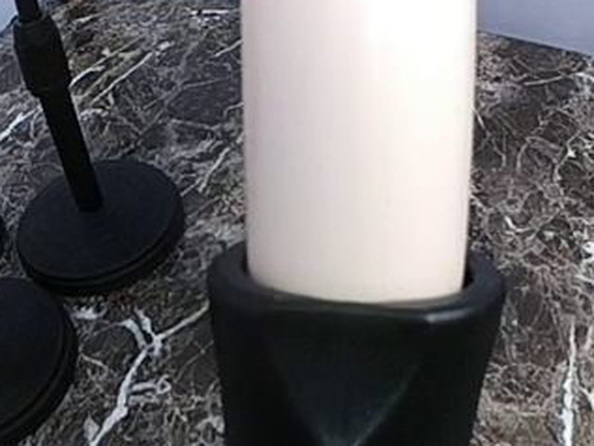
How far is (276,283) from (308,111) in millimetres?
22

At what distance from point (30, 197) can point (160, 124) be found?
11.1cm

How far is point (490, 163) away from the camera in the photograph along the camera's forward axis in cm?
42.1

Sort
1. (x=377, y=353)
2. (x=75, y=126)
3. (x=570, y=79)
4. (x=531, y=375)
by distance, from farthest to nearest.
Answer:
(x=570, y=79), (x=75, y=126), (x=531, y=375), (x=377, y=353)

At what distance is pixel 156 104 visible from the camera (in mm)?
496

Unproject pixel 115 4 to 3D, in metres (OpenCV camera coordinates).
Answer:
(-0.193, -0.236, 0.646)

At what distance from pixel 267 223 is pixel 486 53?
1.644ft

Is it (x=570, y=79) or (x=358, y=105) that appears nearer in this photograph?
(x=358, y=105)

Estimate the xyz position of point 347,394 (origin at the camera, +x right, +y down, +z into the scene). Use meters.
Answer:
(0.006, 0.020, 0.072)

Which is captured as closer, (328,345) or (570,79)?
(328,345)

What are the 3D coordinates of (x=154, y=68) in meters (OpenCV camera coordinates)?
(-0.122, -0.134, 0.535)

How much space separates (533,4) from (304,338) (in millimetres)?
616

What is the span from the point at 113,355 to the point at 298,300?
277 mm

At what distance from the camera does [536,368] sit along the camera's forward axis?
0.306m

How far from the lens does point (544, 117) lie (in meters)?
0.458

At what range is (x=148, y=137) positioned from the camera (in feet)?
1.519

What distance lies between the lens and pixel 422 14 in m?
0.072

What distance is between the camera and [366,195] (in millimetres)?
75

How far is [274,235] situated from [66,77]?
0.898ft

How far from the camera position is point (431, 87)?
0.074 m

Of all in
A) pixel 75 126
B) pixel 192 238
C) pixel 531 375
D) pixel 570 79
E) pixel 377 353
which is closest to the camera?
pixel 377 353

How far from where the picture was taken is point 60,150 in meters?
0.344
